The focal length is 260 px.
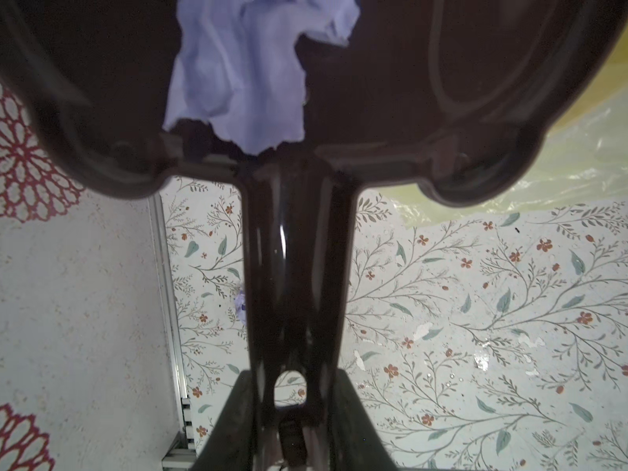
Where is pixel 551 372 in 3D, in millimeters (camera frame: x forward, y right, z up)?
(371, 306, -166)

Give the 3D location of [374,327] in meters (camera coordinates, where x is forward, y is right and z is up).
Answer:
(0.404, 0.088, -0.129)

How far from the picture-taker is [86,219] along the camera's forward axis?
385 millimetres

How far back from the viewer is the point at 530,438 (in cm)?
37.6

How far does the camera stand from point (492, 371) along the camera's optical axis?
38.2 cm

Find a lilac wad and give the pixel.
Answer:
(248, 73)

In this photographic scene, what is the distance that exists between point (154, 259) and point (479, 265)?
561mm

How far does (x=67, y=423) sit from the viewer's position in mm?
324

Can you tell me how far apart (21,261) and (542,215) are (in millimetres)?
664

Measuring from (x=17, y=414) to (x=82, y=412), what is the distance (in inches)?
3.19

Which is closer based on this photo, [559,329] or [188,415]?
[559,329]

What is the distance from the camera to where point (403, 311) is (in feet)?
1.304

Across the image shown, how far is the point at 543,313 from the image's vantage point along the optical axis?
1.219 ft

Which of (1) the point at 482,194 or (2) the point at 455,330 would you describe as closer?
(1) the point at 482,194

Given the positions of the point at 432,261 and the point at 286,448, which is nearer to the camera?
the point at 286,448

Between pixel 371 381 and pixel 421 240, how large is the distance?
0.210m

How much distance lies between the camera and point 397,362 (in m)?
0.400

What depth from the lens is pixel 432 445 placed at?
0.394 m
